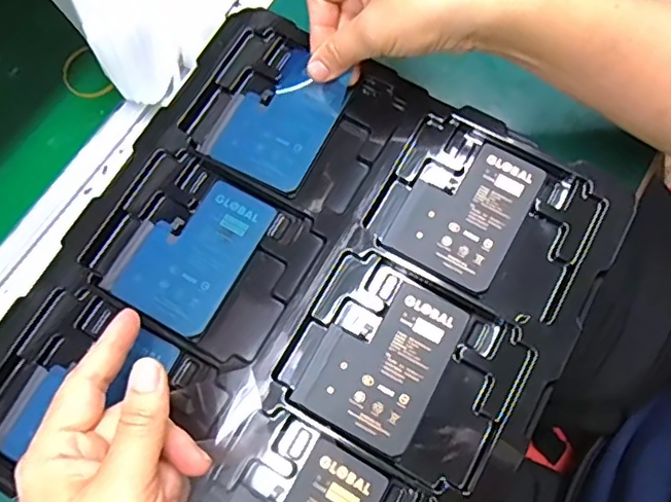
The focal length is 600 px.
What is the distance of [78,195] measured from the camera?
417 millimetres

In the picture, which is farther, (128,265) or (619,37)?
(128,265)

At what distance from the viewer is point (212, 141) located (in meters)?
0.369

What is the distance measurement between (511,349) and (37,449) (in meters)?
0.236

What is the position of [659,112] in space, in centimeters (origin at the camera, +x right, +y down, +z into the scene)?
(18.0, -7.7, 33.2)

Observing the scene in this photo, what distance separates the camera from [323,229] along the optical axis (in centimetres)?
34.8

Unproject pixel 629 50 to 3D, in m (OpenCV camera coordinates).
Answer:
(0.153, -0.104, 0.311)

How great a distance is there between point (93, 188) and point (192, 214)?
104 millimetres

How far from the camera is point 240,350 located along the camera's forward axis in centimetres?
33.3

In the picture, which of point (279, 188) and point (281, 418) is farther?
point (279, 188)

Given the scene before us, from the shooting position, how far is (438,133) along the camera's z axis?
369 millimetres

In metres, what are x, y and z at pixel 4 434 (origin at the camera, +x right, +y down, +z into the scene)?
(-0.176, 0.098, 0.318)

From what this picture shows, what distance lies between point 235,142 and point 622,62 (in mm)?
223

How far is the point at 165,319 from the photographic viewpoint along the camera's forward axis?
336 millimetres

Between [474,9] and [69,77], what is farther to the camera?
[69,77]

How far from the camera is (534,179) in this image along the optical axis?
359 millimetres

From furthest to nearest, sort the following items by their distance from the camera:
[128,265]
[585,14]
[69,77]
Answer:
[69,77] → [128,265] → [585,14]

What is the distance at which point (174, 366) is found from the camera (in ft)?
1.092

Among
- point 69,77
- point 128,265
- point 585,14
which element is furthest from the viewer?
point 69,77

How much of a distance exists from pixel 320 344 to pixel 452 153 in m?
0.141

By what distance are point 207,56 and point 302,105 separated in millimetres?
68

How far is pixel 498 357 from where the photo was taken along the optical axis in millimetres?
325

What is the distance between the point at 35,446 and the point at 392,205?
0.221 m
